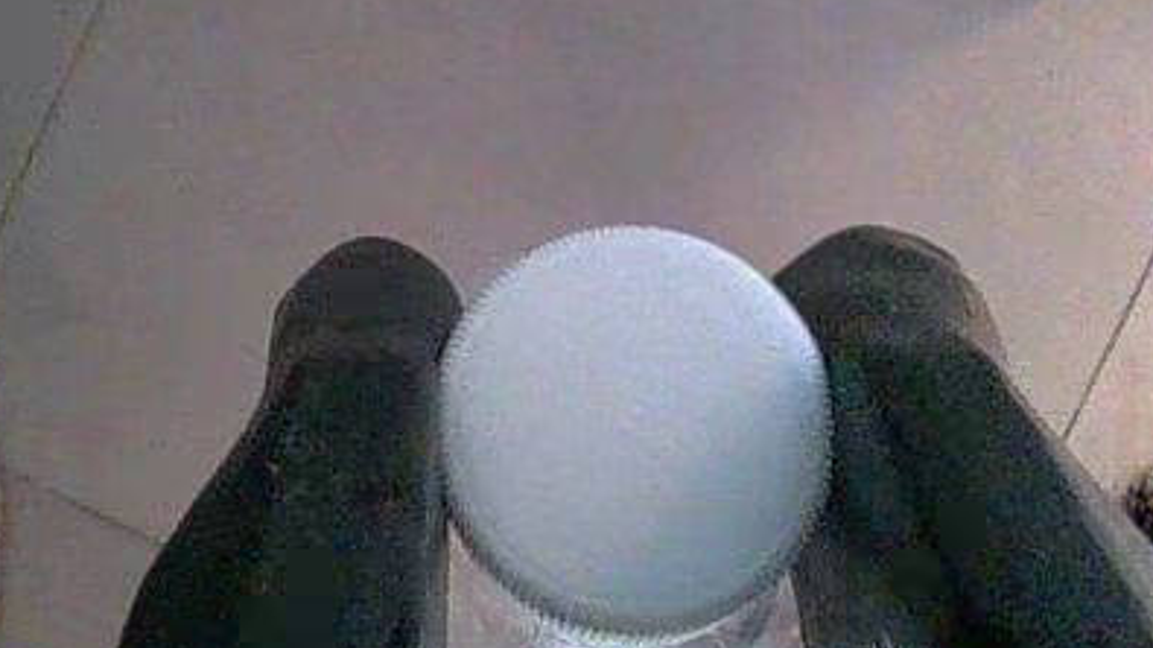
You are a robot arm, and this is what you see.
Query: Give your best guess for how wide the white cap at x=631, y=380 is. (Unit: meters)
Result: around 0.026 meters
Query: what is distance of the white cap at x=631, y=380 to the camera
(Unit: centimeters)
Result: around 7.9 centimeters
